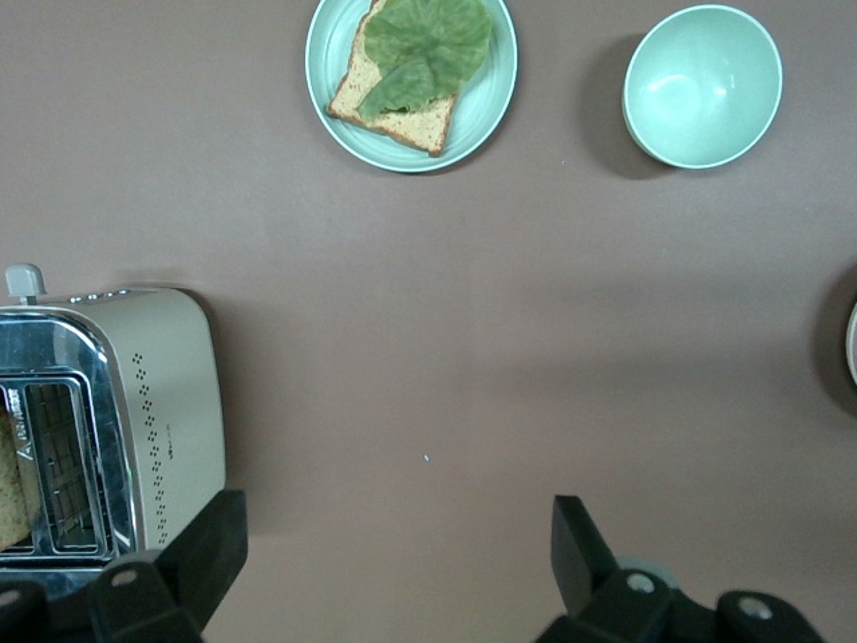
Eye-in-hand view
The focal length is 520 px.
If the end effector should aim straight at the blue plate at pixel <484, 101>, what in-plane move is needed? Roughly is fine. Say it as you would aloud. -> Six centimetres to the right / twenty-five centimetres up.
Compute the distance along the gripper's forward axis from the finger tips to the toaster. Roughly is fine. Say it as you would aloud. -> Twenty-two centimetres.
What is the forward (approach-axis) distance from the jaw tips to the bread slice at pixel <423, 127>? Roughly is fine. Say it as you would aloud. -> Thirty-five centimetres.
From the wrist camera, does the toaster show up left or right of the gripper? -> Left.
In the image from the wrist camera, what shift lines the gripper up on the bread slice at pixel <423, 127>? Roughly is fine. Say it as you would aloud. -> Zero centimetres to the right / twenty-two centimetres up.
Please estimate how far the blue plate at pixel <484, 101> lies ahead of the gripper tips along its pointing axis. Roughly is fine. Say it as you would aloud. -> Thirty-six centimetres.
